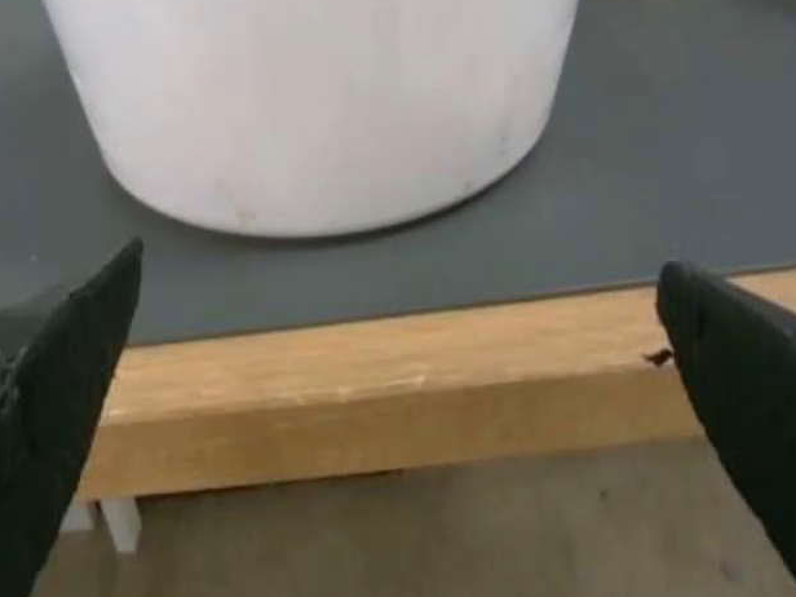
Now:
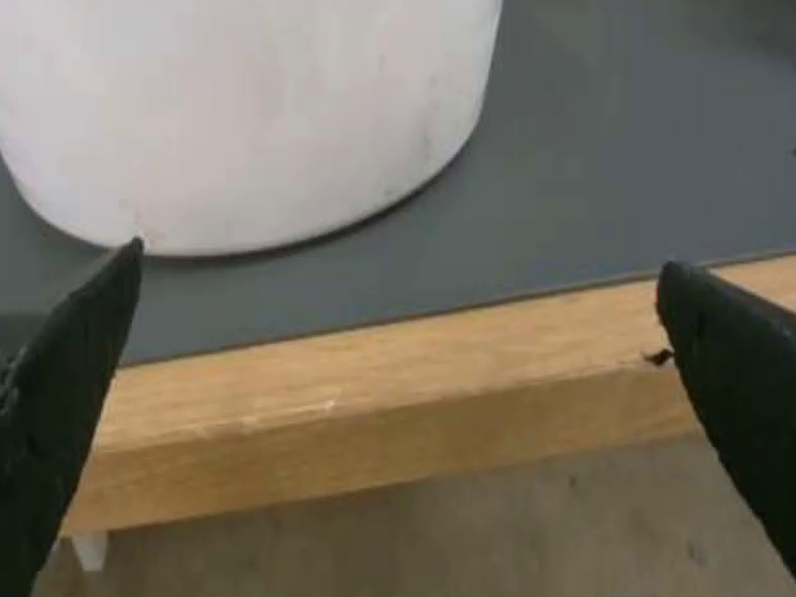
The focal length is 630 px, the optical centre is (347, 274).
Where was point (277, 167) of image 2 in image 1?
[364, 155]
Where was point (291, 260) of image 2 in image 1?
[371, 246]
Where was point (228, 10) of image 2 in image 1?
[331, 5]
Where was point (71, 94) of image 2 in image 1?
[176, 79]
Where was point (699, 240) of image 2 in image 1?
[771, 244]
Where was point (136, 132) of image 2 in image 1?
[235, 117]
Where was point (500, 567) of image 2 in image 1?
[529, 574]
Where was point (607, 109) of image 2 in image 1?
[674, 114]
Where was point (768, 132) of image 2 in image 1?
out of view
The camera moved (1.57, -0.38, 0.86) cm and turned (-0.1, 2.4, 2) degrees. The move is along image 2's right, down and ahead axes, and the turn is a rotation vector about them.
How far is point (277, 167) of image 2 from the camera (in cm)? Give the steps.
In image 1: (364, 155)
Lens distortion: small, but non-square pixels can throw off triangulation
Depth by eye ≈ 17.1 cm
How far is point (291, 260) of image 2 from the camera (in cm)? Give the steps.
In image 1: (371, 246)
Lens distortion: small
With the camera's turn undone = (371, 246) rotated by (0.1, -2.4, -2) degrees = (344, 245)
Parallax in x = 344 - 291 = 53 px
Pixels from centre = 344 - 347 = -3 px
Depth = (focal length · move right - pixels from centre · move ahead) / parallax = (630 · 1.57 - (-3) · 0.86) / 53 = (989.1 - (-2.58)) / 53 = 991.68 / 53 = 18.7 cm
